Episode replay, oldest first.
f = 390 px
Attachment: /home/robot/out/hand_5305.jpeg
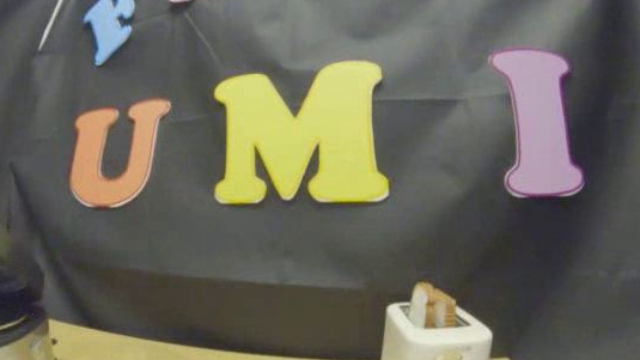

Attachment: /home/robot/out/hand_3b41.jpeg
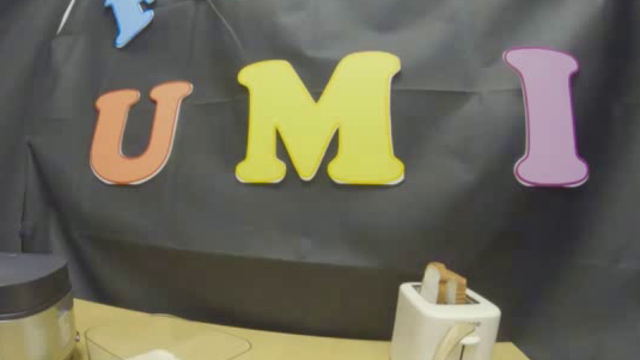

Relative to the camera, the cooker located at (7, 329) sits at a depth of 33.1 cm.
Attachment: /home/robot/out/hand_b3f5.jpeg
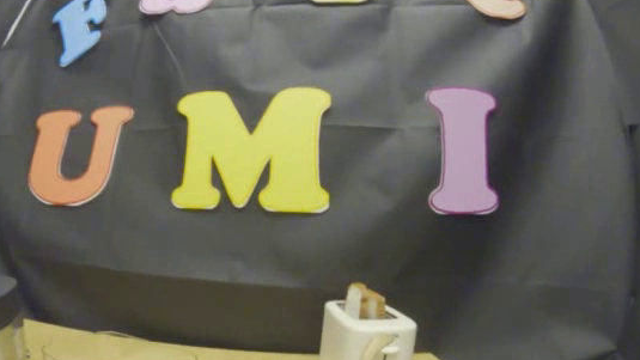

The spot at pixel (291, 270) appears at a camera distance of 79.6 cm.
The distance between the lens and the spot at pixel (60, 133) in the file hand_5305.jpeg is 93.7 cm.
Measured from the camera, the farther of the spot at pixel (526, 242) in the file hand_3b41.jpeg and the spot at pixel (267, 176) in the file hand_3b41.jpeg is the spot at pixel (267, 176) in the file hand_3b41.jpeg.
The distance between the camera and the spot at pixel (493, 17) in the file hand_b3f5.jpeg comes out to 87.3 cm.
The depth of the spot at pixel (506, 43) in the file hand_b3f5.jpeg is 84.3 cm.
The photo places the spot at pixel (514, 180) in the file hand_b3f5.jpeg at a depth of 79.2 cm.
